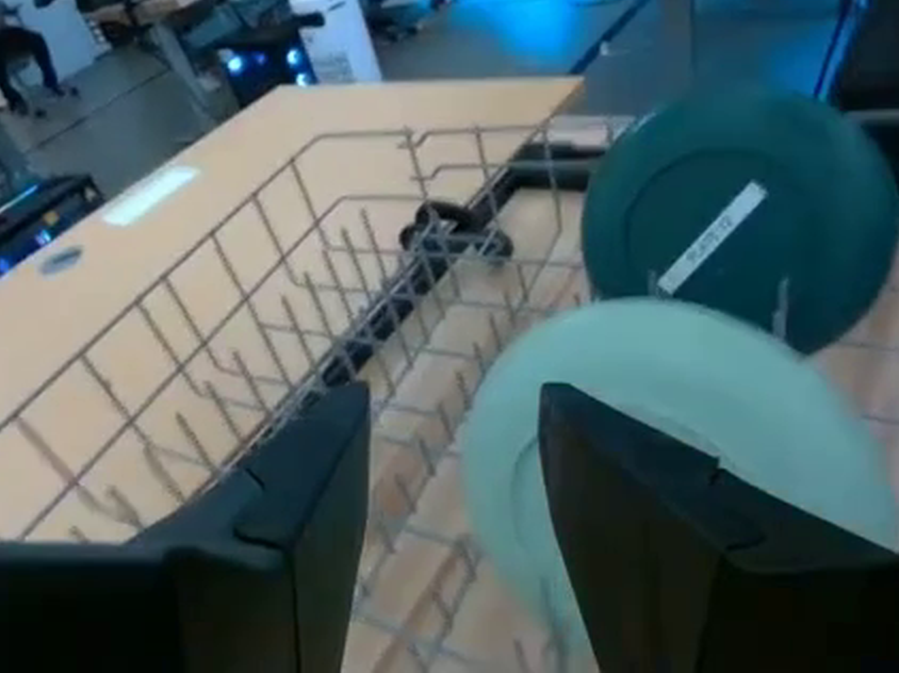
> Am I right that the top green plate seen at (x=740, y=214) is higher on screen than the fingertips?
Yes.
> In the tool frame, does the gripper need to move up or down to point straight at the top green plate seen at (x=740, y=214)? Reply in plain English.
For pointing at the top green plate seen at (x=740, y=214), the required vertical shift in the gripper's own frame is down.
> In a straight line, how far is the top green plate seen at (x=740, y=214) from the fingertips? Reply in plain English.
The top green plate seen at (x=740, y=214) is 15.4 inches away.
